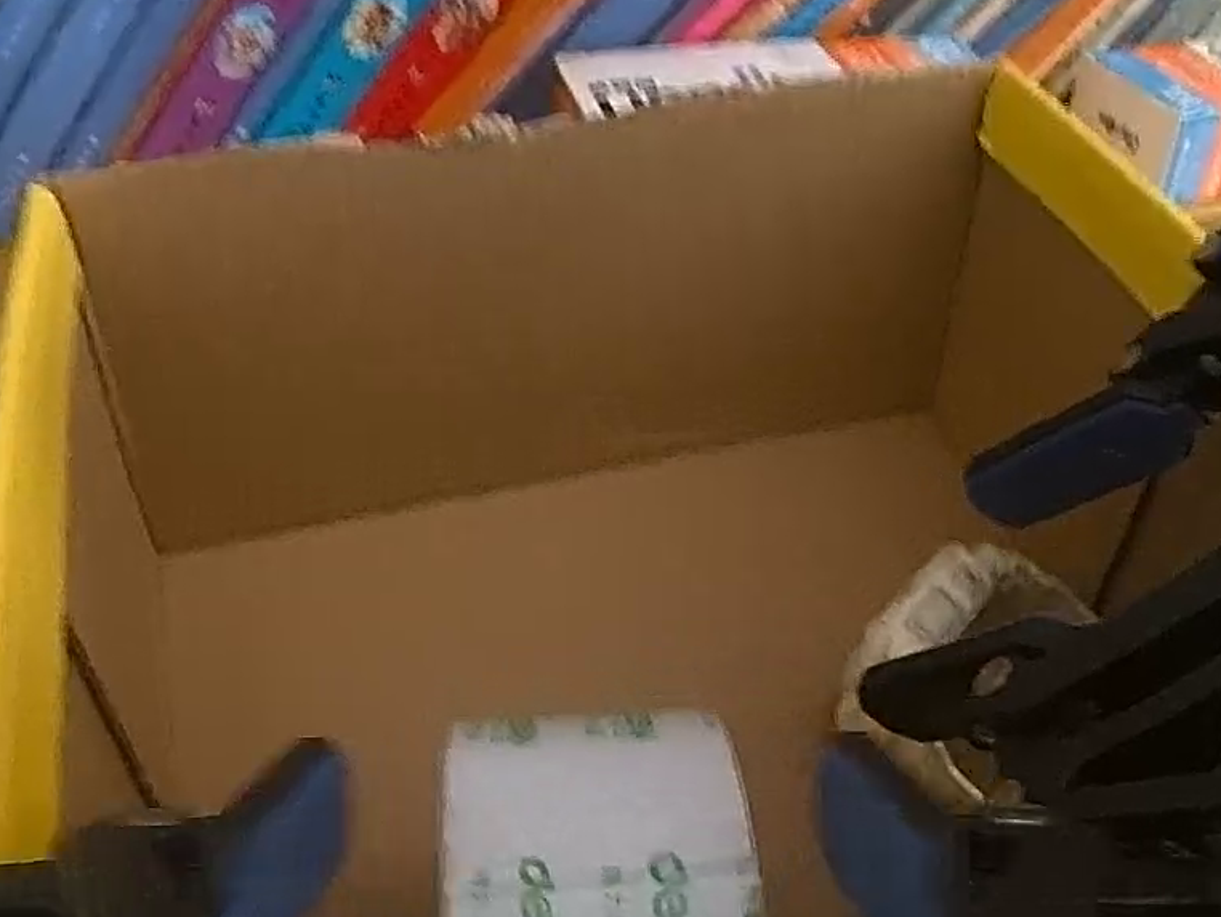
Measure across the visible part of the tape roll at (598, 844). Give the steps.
Actual size ≈ 4.0 cm
Edges: (442, 906), (761, 896)
Apparent size = sqrt((761 - 442)^2 + (906 - 896)^2) = 319 px
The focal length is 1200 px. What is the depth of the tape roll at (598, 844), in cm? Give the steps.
Distance from the camera = focal length * actual size / apparent size = 1200 * 4.0 / 319 = 15.0 cm
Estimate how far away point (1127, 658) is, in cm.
14.0
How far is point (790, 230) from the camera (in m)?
0.29
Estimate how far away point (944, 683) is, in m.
0.18
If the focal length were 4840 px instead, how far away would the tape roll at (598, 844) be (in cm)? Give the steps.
Distance from the camera = focal length * actual size / apparent size = 4840 * 4.0 / 319 = 60.7 cm
